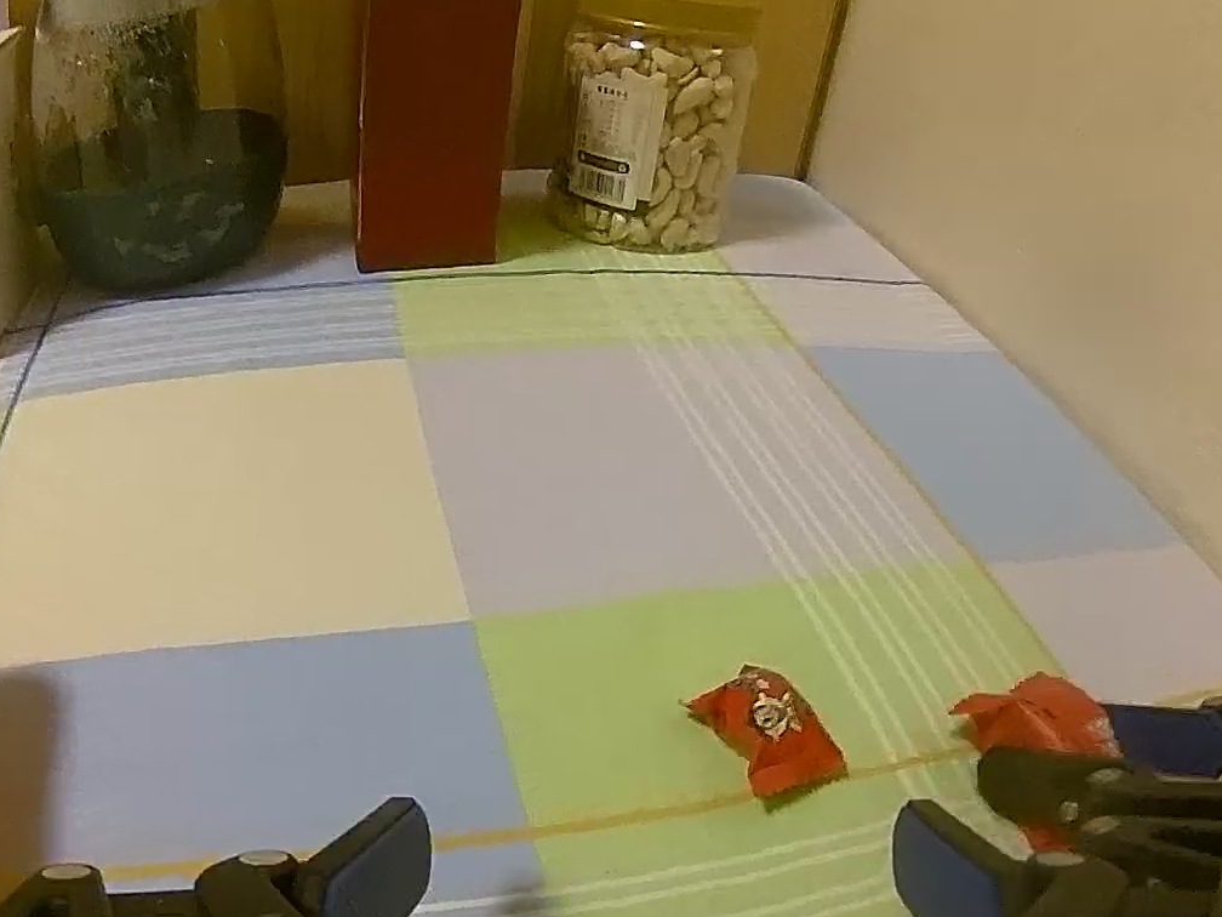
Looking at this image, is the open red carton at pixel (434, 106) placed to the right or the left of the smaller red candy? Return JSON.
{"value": "left"}
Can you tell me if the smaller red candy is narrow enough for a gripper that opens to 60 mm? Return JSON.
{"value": true}
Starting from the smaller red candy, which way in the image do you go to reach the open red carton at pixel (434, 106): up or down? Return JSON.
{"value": "up"}
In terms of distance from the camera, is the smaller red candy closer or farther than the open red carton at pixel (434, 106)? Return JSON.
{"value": "closer"}
